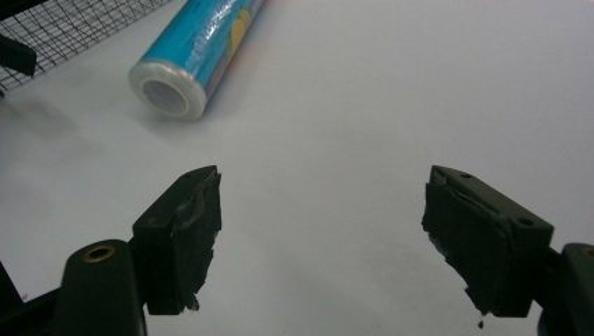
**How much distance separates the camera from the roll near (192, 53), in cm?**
23.6 centimetres.

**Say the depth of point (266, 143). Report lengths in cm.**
23.5 centimetres.

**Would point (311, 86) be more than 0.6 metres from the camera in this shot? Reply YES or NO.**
NO.

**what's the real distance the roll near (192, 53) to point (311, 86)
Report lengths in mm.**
101 millimetres.

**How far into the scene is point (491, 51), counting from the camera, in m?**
0.272 metres.

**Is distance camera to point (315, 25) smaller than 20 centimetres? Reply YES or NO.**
NO.

